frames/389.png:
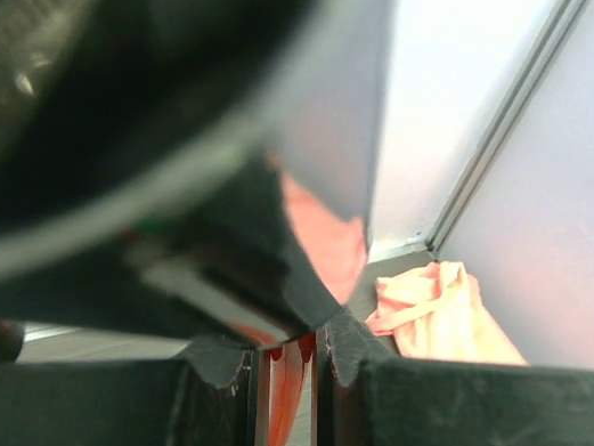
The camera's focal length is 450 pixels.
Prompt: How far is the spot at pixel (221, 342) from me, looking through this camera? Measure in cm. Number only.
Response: 9.1

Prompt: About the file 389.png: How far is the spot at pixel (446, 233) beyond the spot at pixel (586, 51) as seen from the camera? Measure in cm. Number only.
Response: 30.7

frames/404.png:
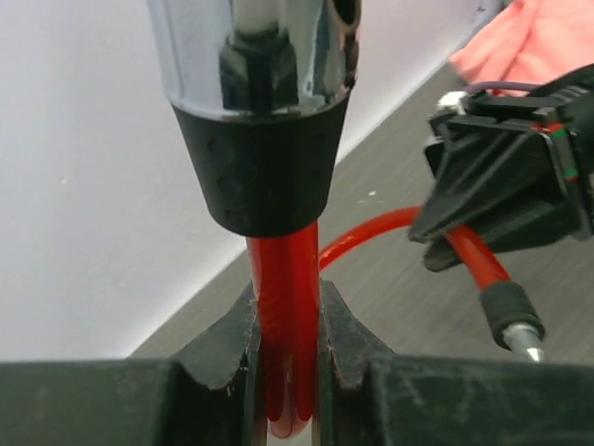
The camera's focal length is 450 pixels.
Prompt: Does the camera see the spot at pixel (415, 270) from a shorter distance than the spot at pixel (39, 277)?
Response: Yes.

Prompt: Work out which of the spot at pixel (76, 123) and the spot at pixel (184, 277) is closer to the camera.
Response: spot at pixel (76, 123)

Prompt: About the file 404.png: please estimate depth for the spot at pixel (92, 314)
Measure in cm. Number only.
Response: 60.1

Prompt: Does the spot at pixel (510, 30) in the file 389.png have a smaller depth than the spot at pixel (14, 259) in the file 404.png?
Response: No.

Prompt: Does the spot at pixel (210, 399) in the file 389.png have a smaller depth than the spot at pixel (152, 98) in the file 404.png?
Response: Yes.

